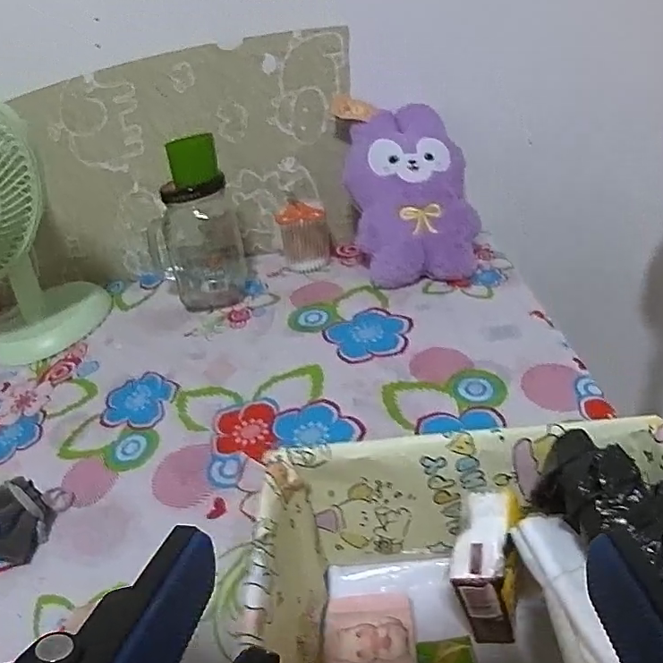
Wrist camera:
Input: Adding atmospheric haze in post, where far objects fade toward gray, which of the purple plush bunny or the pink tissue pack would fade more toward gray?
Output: The purple plush bunny
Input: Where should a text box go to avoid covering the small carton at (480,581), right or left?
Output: Left
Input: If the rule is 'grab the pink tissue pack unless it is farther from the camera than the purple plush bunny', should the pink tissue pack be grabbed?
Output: Yes
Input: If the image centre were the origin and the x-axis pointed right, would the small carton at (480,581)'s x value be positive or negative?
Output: Positive
